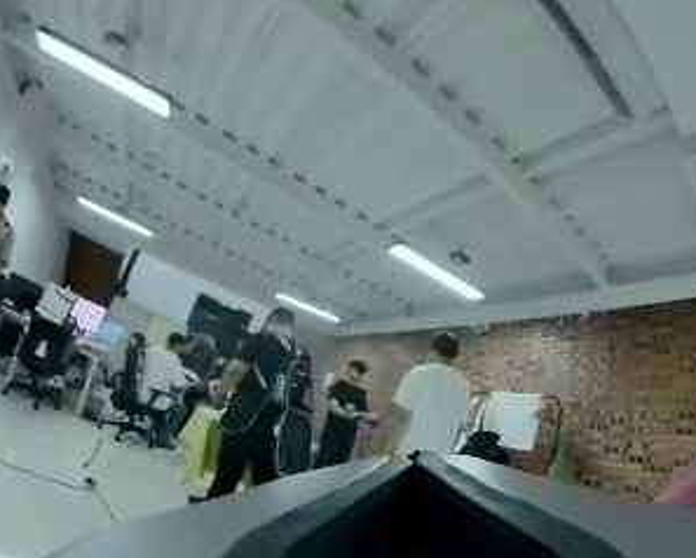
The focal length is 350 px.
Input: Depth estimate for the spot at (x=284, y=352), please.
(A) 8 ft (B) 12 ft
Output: (A) 8 ft
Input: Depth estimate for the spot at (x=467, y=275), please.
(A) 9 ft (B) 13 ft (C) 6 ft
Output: (B) 13 ft
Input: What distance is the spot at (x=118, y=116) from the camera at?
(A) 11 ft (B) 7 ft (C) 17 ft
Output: (A) 11 ft
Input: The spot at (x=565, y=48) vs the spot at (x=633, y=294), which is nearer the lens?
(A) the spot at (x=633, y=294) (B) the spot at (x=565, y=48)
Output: (B) the spot at (x=565, y=48)
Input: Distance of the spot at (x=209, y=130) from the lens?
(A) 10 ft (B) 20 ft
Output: (A) 10 ft
